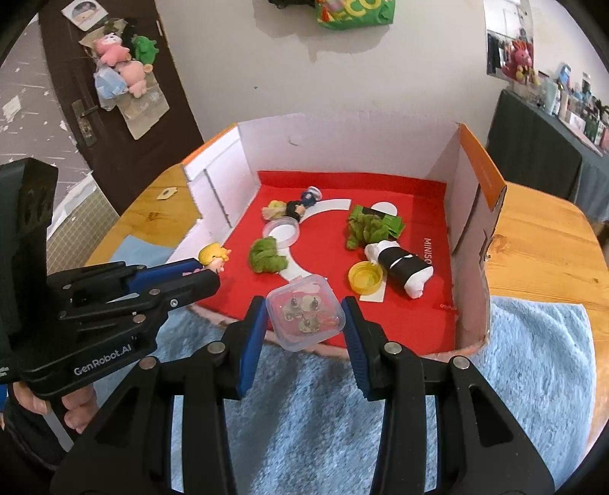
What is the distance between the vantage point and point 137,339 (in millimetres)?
81

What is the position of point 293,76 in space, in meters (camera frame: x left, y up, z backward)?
(0.046, 0.860, -0.997)

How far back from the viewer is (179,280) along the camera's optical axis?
0.13 metres

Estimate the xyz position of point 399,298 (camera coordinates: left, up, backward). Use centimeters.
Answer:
(-8.4, -4.7, -18.6)

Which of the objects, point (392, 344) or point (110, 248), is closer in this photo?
point (392, 344)

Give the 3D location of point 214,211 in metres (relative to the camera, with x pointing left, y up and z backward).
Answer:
(0.106, 0.038, -0.271)

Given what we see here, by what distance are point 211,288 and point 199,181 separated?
0.15 m

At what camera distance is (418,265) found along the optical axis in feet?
0.59

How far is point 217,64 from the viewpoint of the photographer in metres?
1.01

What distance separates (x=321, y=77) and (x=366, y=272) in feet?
3.74

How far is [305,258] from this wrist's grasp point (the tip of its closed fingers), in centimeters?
11.3

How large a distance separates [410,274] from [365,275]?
1.70 inches

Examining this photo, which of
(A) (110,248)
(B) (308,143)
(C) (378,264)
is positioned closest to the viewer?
(C) (378,264)

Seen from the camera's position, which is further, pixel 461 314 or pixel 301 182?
pixel 301 182

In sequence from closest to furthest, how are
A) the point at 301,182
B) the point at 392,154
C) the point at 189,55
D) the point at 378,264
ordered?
1. the point at 378,264
2. the point at 392,154
3. the point at 301,182
4. the point at 189,55

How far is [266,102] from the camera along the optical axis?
45.45 inches

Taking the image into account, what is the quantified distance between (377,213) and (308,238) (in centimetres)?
8.0

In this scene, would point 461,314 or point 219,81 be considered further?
point 219,81

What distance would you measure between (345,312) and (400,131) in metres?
0.21

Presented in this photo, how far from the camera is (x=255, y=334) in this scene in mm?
91

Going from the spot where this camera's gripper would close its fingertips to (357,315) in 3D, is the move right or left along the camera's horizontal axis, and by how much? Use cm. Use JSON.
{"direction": "right", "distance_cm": 2.3}

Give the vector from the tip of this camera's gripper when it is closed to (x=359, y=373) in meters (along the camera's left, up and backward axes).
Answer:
(-0.020, -0.012, 0.053)

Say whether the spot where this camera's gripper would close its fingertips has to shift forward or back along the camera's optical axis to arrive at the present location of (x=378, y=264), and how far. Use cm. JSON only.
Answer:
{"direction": "forward", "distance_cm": 7.2}

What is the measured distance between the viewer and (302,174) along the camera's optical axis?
1.000 ft

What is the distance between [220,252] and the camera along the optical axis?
0.16 meters

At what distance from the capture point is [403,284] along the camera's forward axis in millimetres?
178

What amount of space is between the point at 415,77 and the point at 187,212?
1.12 m
